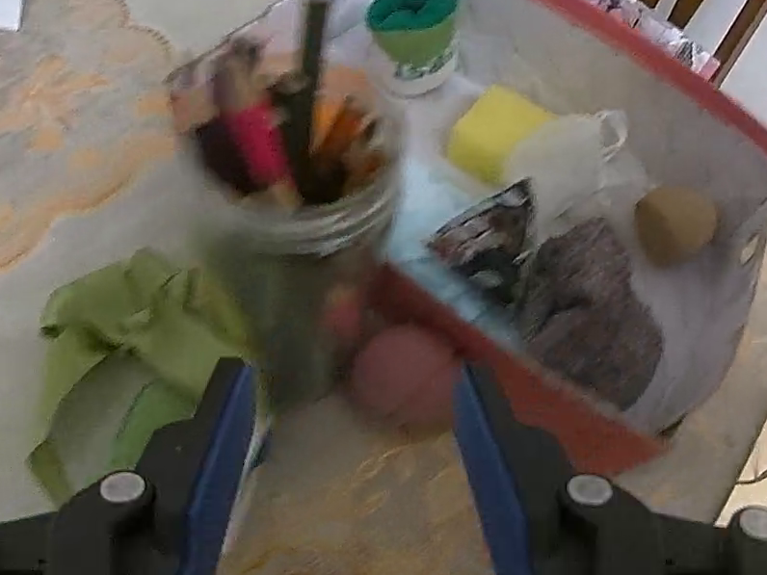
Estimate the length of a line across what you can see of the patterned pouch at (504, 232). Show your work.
Actual span ~ 4.3 cm
Endpoints: (464, 279), (534, 198)
Span in the image = sqrt((534 - 464)**2 + (279 - 198)**2) = 107 px
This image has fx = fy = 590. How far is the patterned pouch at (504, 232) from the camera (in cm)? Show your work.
Distance = focal length * actual span / span in the image = 590 * 4.3 / 107 = 23.7 cm
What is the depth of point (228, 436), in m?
0.096
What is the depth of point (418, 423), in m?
0.225
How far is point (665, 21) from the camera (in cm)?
80.9
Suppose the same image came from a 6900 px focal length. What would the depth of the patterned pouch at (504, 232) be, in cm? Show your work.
Distance = focal length * actual span / span in the image = 6900 * 4.3 / 107 = 277.3 cm
